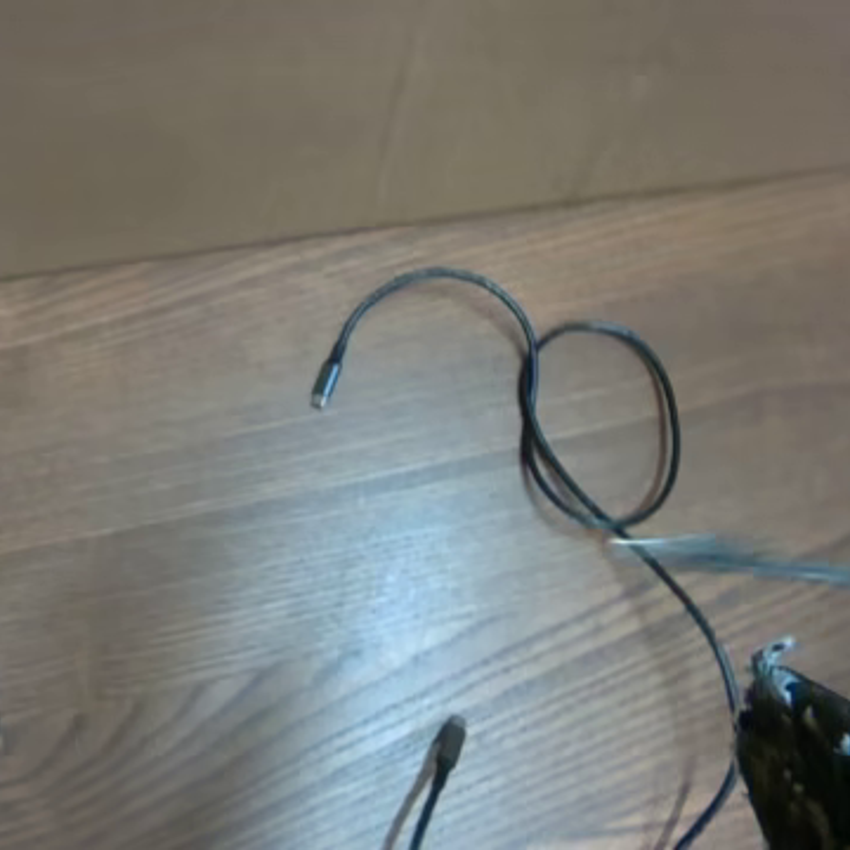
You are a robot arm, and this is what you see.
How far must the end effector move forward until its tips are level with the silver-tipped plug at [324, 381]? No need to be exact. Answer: 363 mm
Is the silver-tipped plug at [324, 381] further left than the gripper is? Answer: Yes
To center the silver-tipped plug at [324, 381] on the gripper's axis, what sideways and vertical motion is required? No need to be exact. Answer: 32 mm left / 110 mm down
